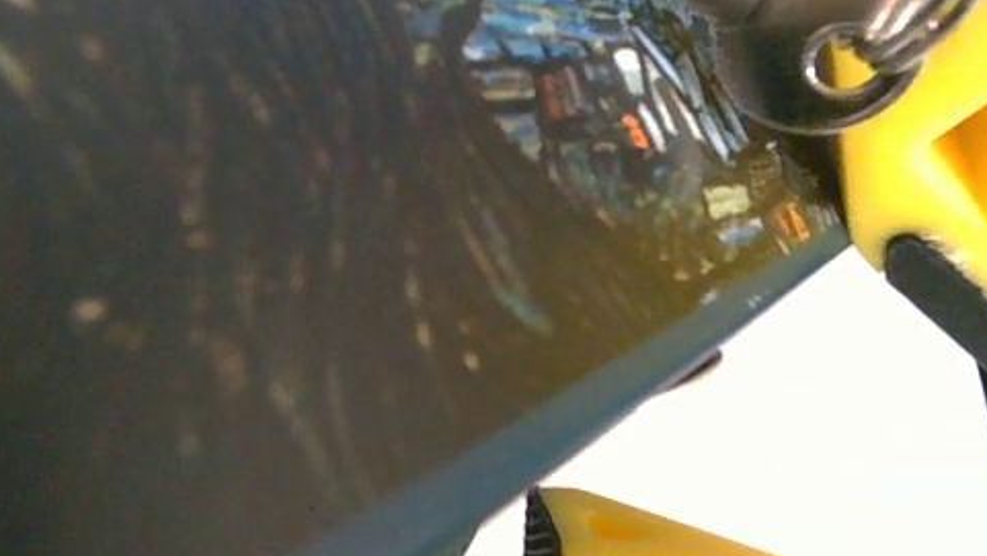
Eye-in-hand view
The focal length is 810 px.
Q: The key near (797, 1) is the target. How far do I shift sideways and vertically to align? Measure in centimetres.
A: Right by 3.0 centimeters, up by 6.0 centimeters.
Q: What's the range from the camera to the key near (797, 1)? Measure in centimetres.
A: Around 6.7 centimeters.
